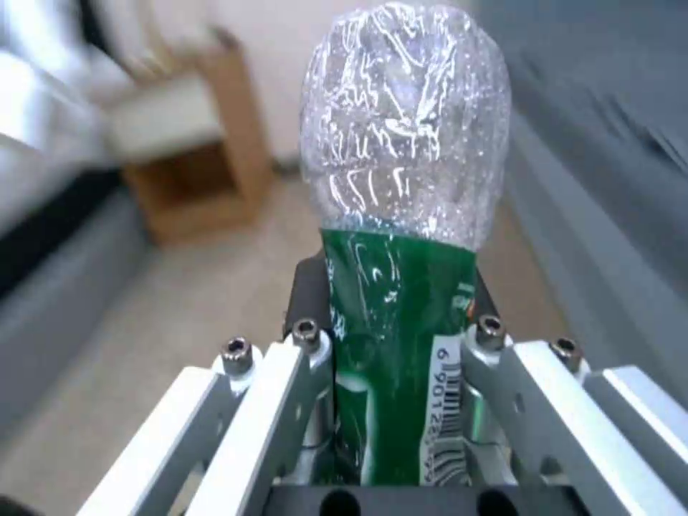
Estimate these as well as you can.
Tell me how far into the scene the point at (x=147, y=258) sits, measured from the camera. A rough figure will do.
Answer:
Looks like 1.25 m.
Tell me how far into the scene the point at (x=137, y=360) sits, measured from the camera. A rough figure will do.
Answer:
Looks like 0.90 m.
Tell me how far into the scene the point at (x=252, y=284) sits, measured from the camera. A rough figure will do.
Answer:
Looks like 1.01 m.
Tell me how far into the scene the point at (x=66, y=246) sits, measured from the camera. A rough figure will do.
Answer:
Looks like 0.99 m.
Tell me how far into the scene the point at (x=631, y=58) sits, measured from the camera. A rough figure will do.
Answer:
Looks like 0.57 m.
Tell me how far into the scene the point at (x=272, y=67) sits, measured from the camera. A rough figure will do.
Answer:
Looks like 1.32 m.
